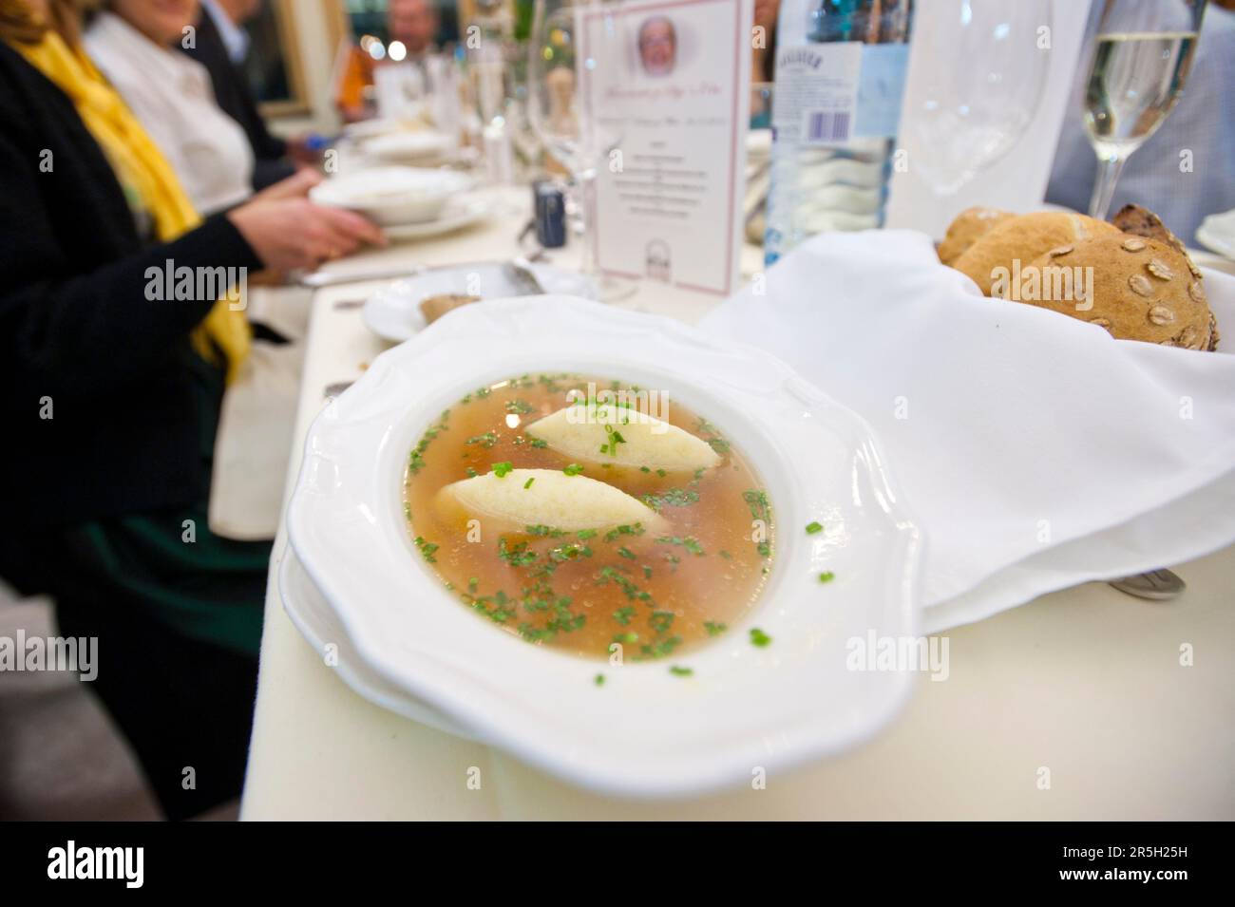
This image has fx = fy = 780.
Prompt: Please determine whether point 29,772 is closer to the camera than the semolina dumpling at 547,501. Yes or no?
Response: No

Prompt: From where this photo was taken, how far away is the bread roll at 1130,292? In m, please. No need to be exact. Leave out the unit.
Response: 0.34

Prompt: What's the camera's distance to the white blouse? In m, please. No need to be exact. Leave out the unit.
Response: 0.97

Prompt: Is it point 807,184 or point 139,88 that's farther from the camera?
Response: point 139,88

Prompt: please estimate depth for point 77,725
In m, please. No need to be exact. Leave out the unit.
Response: 0.83

